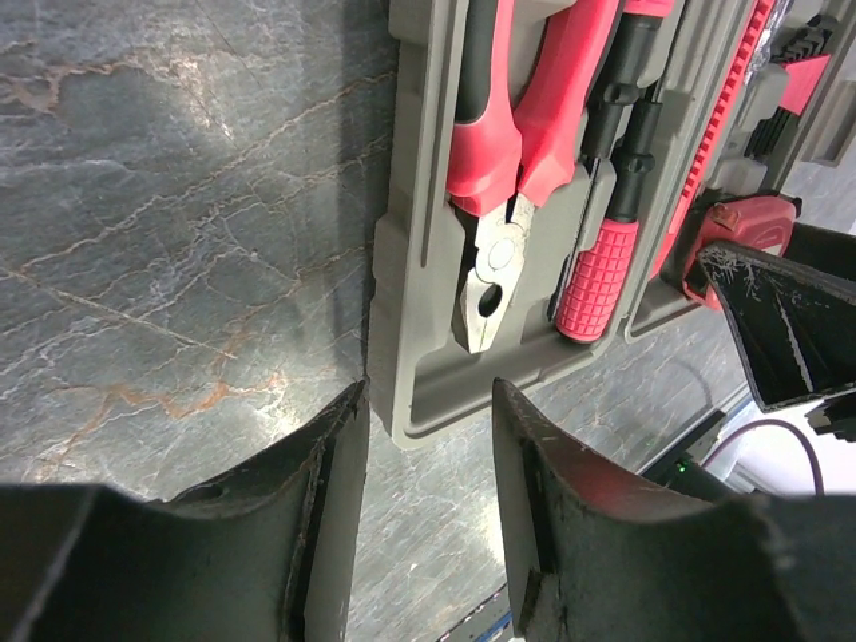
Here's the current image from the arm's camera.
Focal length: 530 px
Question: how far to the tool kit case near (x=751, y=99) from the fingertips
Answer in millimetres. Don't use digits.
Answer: one hundred ninety-six millimetres

